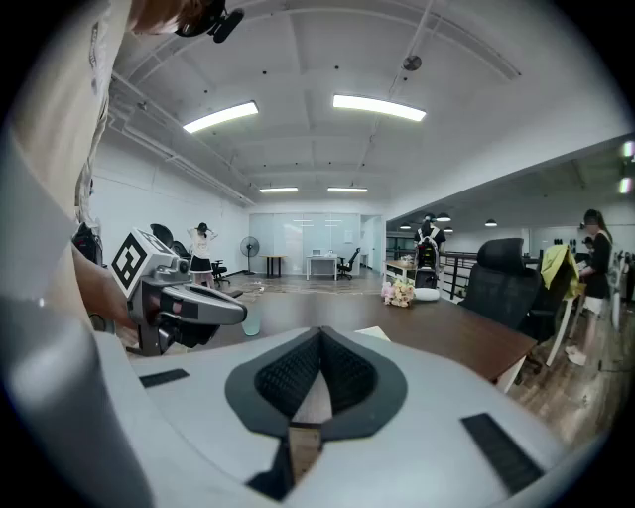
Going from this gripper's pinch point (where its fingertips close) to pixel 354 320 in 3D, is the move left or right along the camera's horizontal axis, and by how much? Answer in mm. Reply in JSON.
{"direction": "right", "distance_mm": 155}

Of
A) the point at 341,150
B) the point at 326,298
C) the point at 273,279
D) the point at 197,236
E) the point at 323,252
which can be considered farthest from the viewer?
the point at 323,252

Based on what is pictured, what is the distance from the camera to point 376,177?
4611 millimetres

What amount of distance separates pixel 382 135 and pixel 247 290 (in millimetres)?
4930

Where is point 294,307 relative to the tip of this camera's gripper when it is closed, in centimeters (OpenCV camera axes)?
(-13.4, 22.7, 65.4)

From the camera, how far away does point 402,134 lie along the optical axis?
258.3 centimetres

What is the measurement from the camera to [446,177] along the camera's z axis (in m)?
2.21

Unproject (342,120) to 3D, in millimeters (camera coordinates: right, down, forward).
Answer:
(457, -2795, 2488)

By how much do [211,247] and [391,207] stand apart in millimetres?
5963

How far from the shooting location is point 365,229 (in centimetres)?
593.5

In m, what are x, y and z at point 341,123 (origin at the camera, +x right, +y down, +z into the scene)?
(0.446, -2.788, 2.569)

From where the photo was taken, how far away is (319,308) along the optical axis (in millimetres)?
757

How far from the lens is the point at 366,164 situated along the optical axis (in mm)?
4059

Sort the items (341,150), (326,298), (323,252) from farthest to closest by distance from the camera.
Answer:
(323,252), (341,150), (326,298)

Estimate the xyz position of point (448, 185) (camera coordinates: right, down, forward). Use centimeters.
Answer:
(246.4, -133.6, 220.0)

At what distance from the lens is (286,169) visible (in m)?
4.46

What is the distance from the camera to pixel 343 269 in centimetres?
483.8

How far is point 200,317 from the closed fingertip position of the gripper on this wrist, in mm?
138

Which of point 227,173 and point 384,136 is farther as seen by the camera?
point 227,173

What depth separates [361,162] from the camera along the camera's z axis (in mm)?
3904

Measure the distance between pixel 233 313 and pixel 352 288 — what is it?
3900 mm

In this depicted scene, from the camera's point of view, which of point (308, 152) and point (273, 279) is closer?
point (308, 152)

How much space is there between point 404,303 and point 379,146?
4011 millimetres

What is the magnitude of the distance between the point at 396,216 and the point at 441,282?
2742mm

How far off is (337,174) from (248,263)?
4.73 m

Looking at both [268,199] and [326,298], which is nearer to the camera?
[326,298]

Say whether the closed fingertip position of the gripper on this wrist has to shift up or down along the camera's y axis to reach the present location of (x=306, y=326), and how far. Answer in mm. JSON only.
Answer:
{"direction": "down", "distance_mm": 237}
